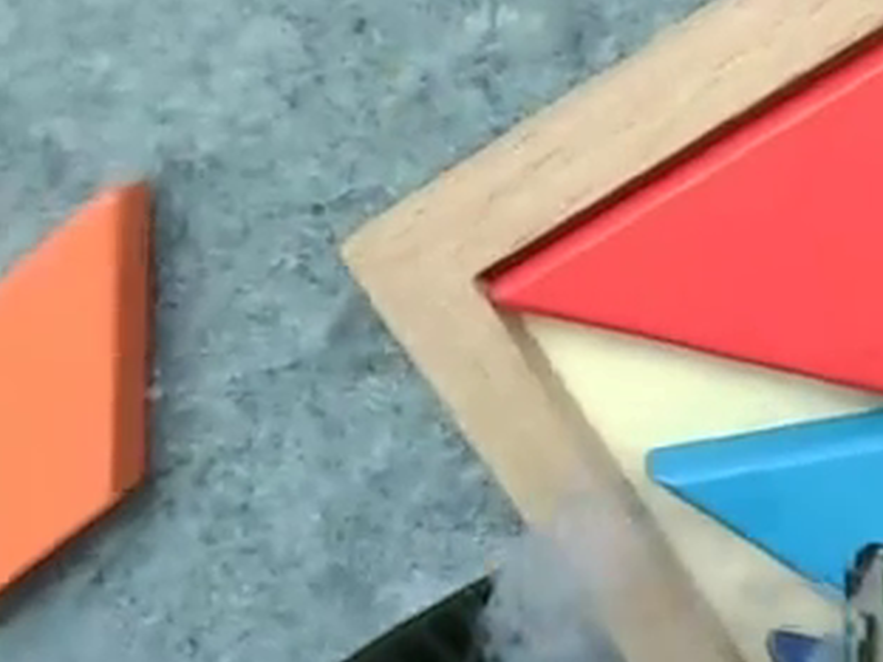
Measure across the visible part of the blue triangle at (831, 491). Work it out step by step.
Physical size ≈ 1.8 cm
Edges: (810, 582), (849, 416)
Size in the image = √((849 − 810)² + (582 − 416)²) = 171 px
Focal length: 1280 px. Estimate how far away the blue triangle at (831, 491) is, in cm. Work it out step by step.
Depth = focal length × physical size ÷ size in the image = 1280 × 1.8 ÷ 171 = 13.5 cm
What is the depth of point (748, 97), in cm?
12.0
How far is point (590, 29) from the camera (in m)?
0.127
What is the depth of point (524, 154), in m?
0.122
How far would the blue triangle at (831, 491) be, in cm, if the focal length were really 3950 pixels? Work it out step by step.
Depth = focal length × physical size ÷ size in the image = 3950 × 1.8 ÷ 171 = 41.6 cm
